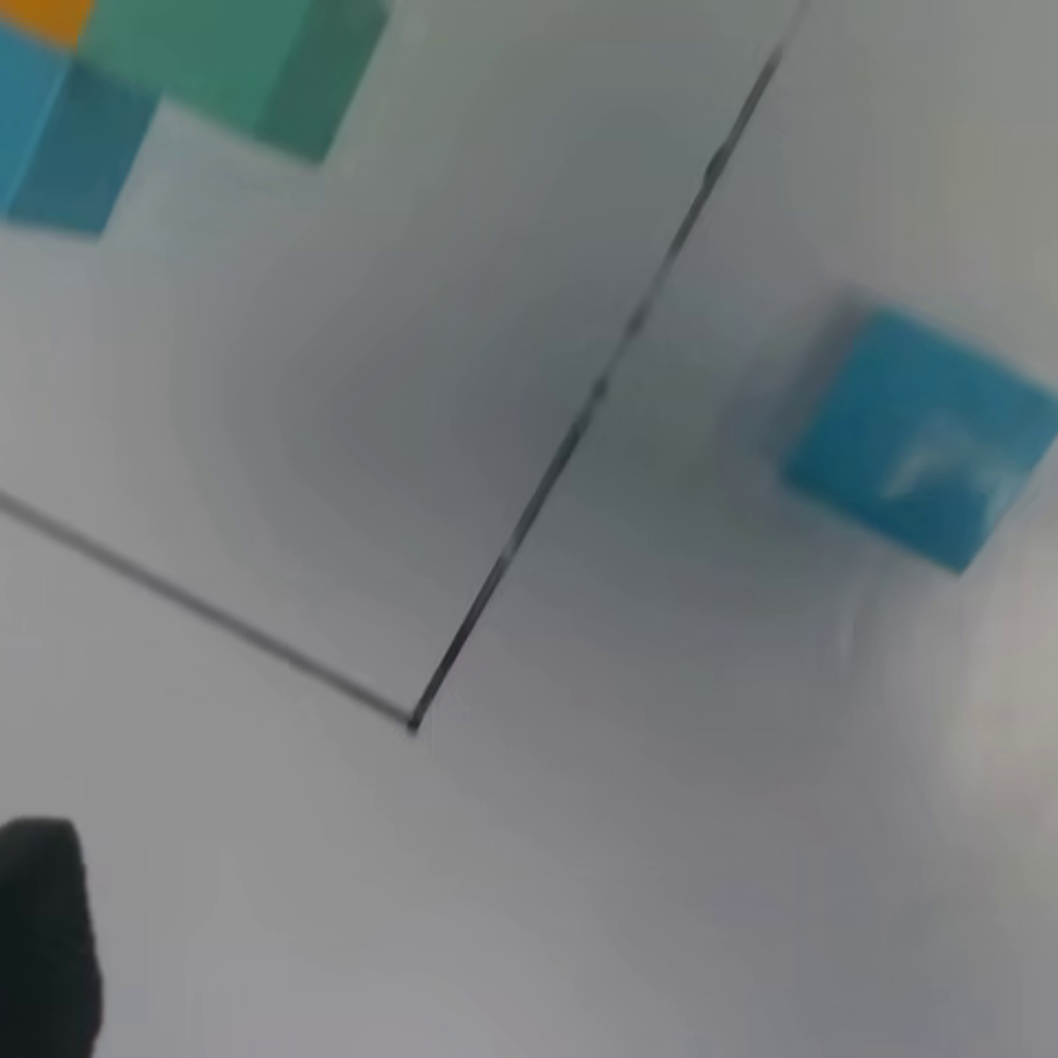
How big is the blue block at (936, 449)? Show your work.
True size ≈ 4.2 cm
Edge pixels: (825, 384), (1015, 495)
Size in pixels = √((1015 − 825)² + (495 − 384)²) = 220 px
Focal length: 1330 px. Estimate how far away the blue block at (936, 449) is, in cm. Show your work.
Depth = focal length × true size ÷ size in pixels = 1330 × 4.2 ÷ 220 = 25.4 cm
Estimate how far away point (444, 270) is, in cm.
29.2
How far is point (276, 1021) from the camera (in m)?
0.325
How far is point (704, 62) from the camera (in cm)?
28.0
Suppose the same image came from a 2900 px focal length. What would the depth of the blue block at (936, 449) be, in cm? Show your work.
Depth = focal length × true size ÷ size in pixels = 2900 × 4.2 ÷ 220 = 55.4 cm
